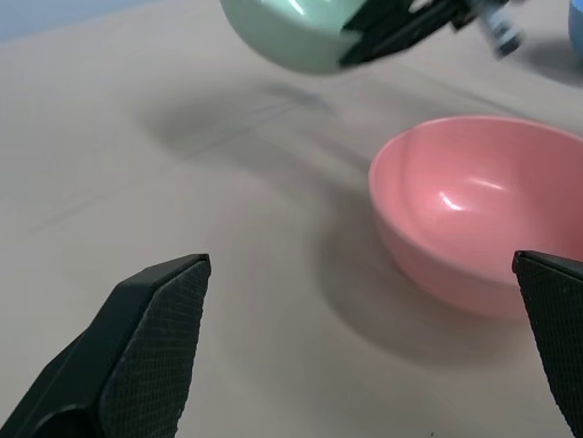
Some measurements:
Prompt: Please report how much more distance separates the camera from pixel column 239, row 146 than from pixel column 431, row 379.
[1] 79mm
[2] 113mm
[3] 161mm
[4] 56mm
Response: 3

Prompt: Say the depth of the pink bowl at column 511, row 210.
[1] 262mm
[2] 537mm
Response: 1

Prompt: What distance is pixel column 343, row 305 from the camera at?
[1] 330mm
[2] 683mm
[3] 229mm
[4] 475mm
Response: 3

